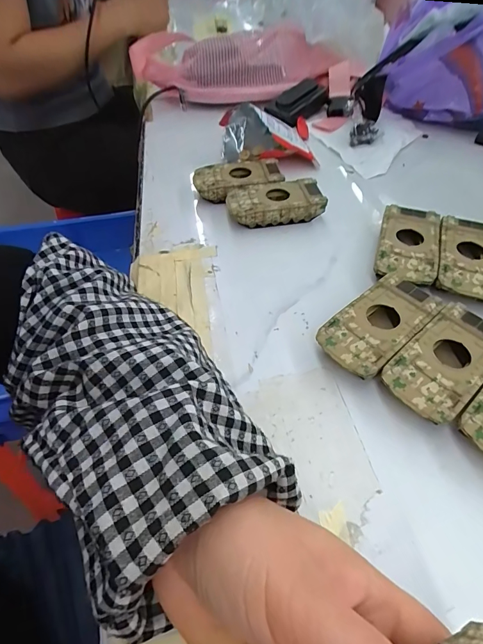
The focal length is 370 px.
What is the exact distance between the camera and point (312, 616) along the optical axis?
0.111 metres

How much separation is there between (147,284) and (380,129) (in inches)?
15.16

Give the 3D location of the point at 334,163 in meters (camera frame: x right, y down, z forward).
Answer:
(0.114, -0.195, 0.461)

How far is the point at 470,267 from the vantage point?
1.023 feet

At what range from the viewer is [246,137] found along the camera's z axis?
0.485m

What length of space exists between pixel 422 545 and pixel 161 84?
25.24 inches

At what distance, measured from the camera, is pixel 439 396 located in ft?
0.776

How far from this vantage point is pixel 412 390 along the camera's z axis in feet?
0.792

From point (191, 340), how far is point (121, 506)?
0.118 m

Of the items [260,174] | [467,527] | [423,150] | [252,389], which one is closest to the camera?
[467,527]

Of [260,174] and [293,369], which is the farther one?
[260,174]

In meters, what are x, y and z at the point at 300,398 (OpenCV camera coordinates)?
(0.041, 0.053, 0.261)

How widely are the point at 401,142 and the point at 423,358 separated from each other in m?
0.362

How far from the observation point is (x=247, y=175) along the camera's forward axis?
41.6 cm

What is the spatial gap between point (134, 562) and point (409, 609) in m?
0.109

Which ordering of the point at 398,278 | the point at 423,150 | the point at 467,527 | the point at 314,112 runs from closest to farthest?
the point at 467,527 < the point at 398,278 < the point at 423,150 < the point at 314,112

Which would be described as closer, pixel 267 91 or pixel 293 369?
pixel 293 369

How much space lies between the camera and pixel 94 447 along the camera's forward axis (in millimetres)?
161

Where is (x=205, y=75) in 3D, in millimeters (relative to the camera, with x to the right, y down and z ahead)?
(-55, -373, 567)

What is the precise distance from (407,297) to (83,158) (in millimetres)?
865

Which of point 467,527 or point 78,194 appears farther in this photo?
point 78,194

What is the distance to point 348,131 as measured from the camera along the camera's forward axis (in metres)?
0.504

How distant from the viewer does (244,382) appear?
271mm
